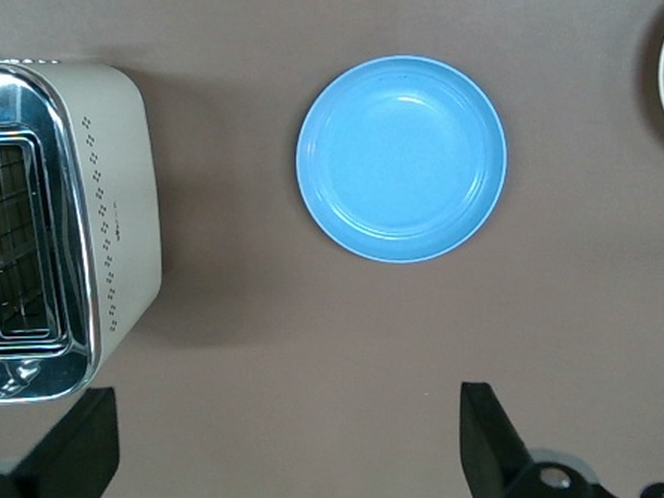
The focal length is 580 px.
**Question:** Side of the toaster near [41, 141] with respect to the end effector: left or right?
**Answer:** left

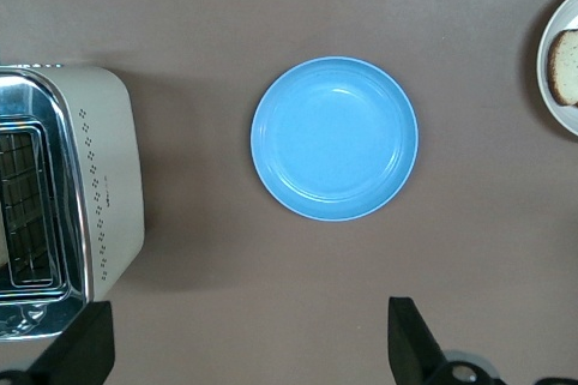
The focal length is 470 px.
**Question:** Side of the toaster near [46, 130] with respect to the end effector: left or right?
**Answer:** left

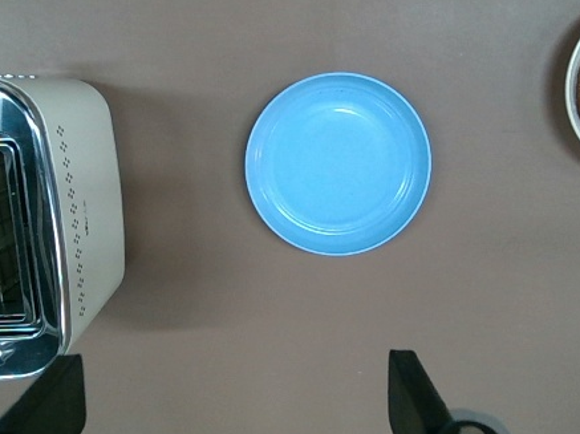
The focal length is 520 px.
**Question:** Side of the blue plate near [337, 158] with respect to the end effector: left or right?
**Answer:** right

